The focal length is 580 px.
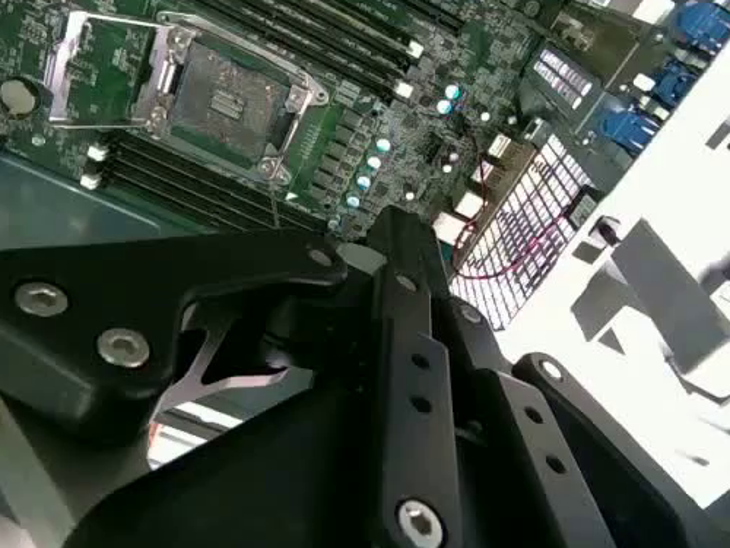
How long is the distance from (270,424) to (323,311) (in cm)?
3.4

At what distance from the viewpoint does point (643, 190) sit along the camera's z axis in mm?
201

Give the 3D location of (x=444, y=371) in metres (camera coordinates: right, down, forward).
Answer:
(0.013, 0.016, 0.094)

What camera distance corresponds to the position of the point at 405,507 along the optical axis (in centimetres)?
6.4

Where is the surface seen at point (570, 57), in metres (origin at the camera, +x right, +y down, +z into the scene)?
(0.095, -0.100, 0.269)

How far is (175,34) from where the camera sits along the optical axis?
316 millimetres

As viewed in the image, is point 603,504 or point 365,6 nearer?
point 603,504

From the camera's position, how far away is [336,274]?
112 millimetres

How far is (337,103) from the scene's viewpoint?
33.8cm

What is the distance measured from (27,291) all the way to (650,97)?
0.222 m

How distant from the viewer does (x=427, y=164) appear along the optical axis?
0.348m

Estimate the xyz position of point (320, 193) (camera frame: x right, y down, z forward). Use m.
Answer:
(-0.028, -0.050, 0.360)

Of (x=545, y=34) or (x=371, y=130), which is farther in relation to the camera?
(x=371, y=130)

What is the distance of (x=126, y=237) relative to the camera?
35.2 centimetres

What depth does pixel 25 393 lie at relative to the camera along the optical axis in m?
0.069

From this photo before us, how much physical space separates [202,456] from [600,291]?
380 millimetres

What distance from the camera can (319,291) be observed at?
0.355 ft

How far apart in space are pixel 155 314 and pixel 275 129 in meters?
0.281

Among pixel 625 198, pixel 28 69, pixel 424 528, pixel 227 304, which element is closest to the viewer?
pixel 424 528

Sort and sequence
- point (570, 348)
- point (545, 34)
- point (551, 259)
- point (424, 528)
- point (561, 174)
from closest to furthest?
point (424, 528) → point (551, 259) → point (561, 174) → point (545, 34) → point (570, 348)

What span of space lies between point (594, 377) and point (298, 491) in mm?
445

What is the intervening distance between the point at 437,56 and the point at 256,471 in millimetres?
298

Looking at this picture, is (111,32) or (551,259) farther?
(111,32)
